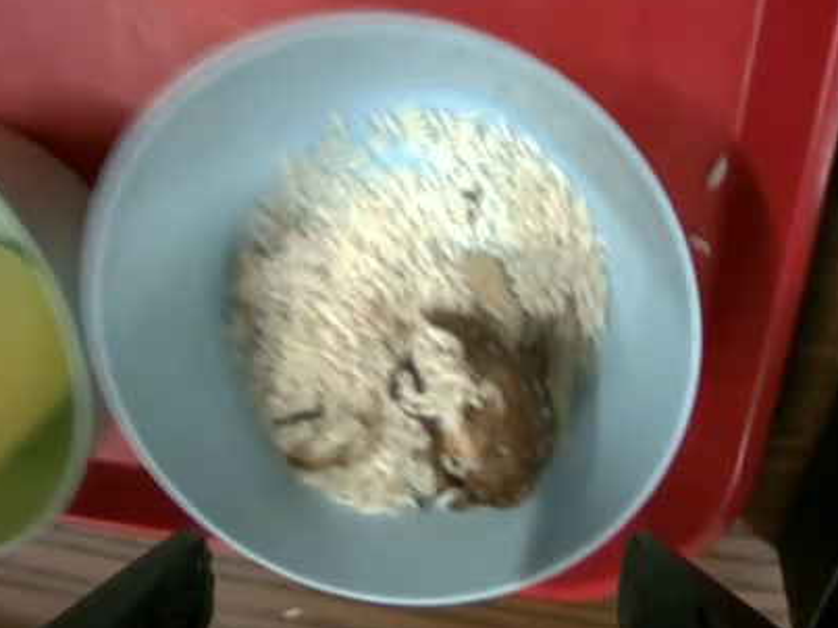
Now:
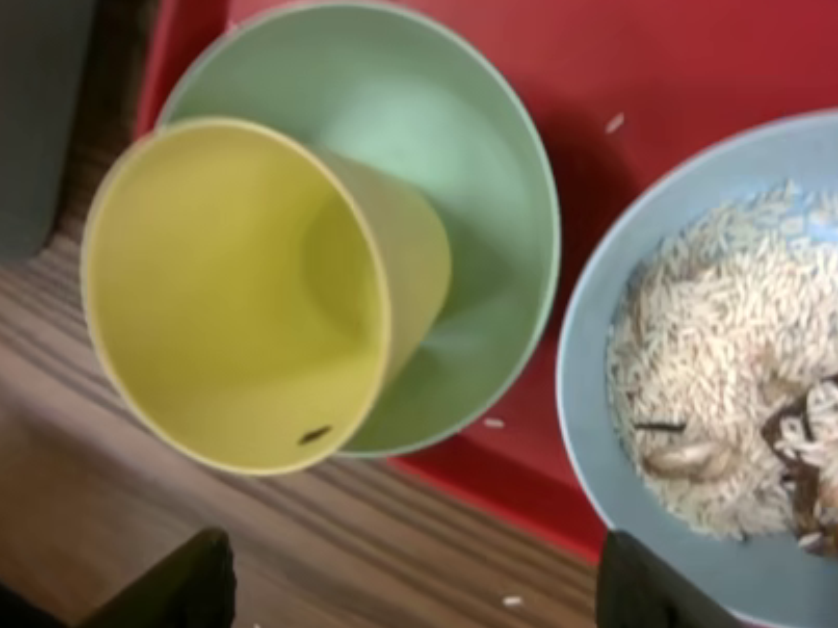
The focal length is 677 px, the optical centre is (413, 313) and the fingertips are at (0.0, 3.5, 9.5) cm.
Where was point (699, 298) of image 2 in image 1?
[293, 266]
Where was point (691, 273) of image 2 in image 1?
[279, 243]
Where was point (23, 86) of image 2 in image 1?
out of view
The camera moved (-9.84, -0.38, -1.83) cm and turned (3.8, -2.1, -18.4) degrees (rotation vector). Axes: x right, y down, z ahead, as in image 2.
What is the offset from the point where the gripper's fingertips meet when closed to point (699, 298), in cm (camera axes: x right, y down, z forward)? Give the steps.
Match in image 1: (293, 266)
Lens distortion: small
With the camera's turn undone = (293, 266) rotated by (-3.8, 2.1, 18.4) degrees = (332, 279)
Disparity in x = 332 − 699 = -367 px
Pixels from centre = 332 − 413 = -81 px
Depth = (focal length × move right − pixels from centre × move ahead) / disparity = (677 × (-9.84) − (-81) × (-1.83)) / (-367) = (-6661.68 − 148.23) / (-367) = -6809.91 / (-367) = 18.6 cm
Right of the camera = (x − centre x) × depth / focal length = (699 − 413) × 18.6 / 677 = 7.9 cm
Down from the camera = (y − centre y) × depth / focal length = (298 − 313) × 18.6 / 677 = -0.4 cm
Offset = (right, down, depth) − fingertips = (7.9, -0.4, 18.6) − (0.0, 3.5, 9.5) = (7.9, -3.9, 9.1) cm
Would closing now pinch that exact spot? no
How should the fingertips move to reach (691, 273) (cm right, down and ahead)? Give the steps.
Match in image 1: (279, 243)
Lens distortion: small
With the camera's turn undone = (279, 243) rotated by (-3.8, 2.1, 18.4) degrees = (326, 253)
Disparity in x = 326 − 691 = -365 px
Pixels from centre = 326 − 413 = -87 px
Depth = (focal length × move right − pixels from centre × move ahead) / disparity = (677 × (-9.84) − (-87) × (-1.83)) / (-365) = (-6661.68 − 159.21) / (-365) = -6820.89 / (-365) = 18.7 cm
Right of the camera = (x − centre x) × depth / focal length = (691 − 413) × 18.7 / 677 = 7.7 cm
Down from the camera = (y − centre y) × depth / focal length = (273 − 313) × 18.7 / 677 = -1.1 cm
Offset = (right, down, depth) − fingertips = (7.7, -1.1, 18.7) − (0.0, 3.5, 9.5) = (7.7, -4.6, 9.2) cm
Would closing now pinch that exact spot? no
